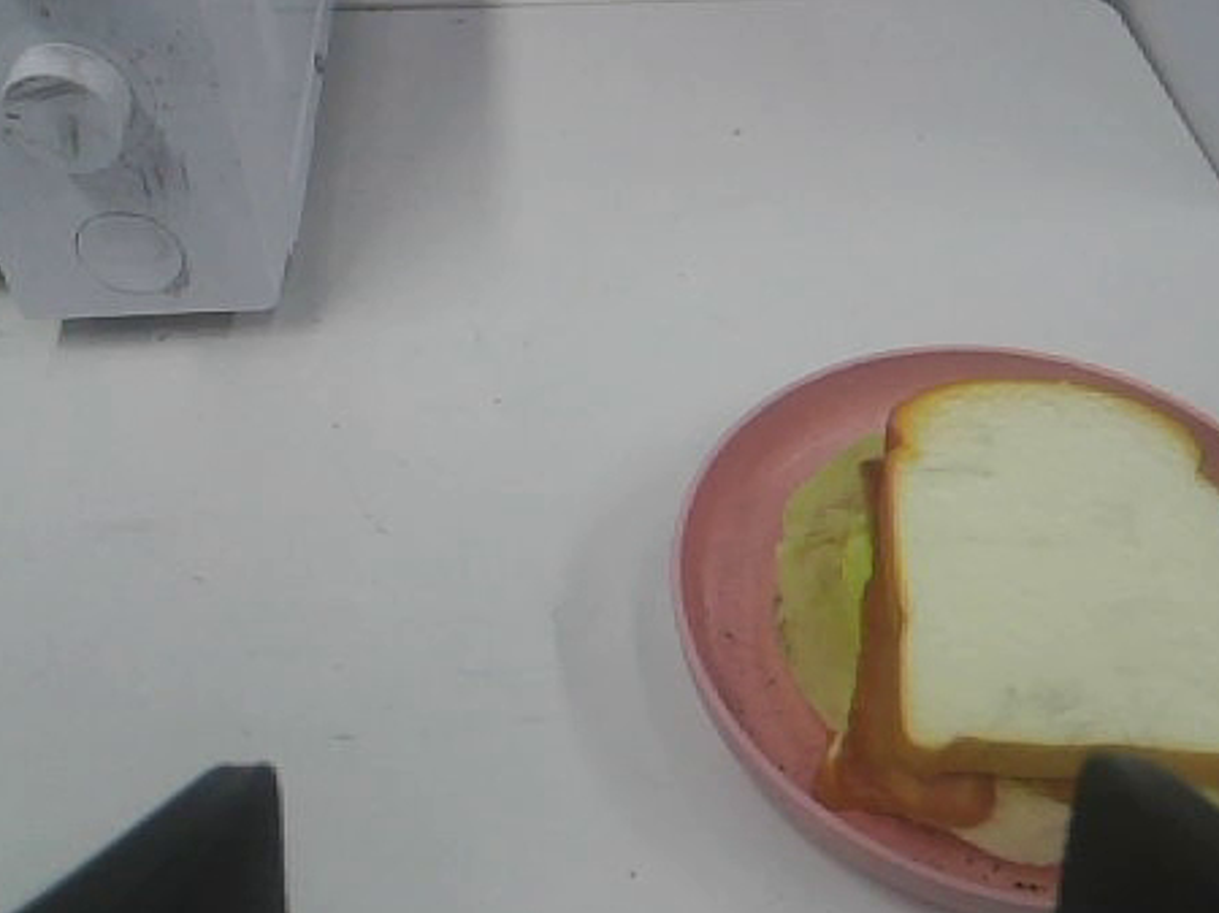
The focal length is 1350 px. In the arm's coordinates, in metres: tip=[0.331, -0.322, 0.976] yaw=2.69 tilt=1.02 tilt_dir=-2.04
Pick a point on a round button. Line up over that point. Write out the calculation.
Round button: at (128, 253)
Going straight down, the gripper lands: below the image
Gap right in the image ≈ -0.180 m
Gap up in the image ≈ 0.318 m
Image right, in the arm's axes = (cos(yaw), sin(yaw)) = (cos(2.69), sin(2.69)) = (-0.900, 0.436)
Image up, in the arm's axes = (-sin(yaw), cos(yaw)) = (-0.436, -0.900)
Move = gap right * image right + gap up * image up = -0.180 * (-0.900, 0.436) + 0.318 * (-0.436, -0.900) = (0.023, -0.365) m
New position = tip + move = (0.331, -0.322) + (0.023, -0.365) = (0.354, -0.687) m
Length of the move = sqrt(0.023^2 + (-0.365)^2) = 0.366 m
Lined up before moving (within 0.02 m)? 0.366 >= 0.02, so no
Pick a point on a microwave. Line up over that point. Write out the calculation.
Microwave: at (63, 96)
Going straight down, the gripper lands: below the image
Gap right in the image ≈ -0.177 m
Gap up in the image ≈ 0.307 m
Image right, in the arm's axes = (cos(yaw), sin(yaw)) = (cos(2.69), sin(2.69)) = (-0.900, 0.436)
Image up, in the arm's axes = (-sin(yaw), cos(yaw)) = (-0.436, -0.900)
Move = gap right * image right + gap up * image up = -0.177 * (-0.900, 0.436) + 0.307 * (-0.436, -0.900) = (0.025, -0.353) m
New position = tip + move = (0.331, -0.322) + (0.025, -0.353) = (0.356, -0.675) m
Length of the move = sqrt(0.025^2 + (-0.353)^2) = 0.354 m
Lined up before moving (within 0.02 m)? 0.354 >= 0.02, so no
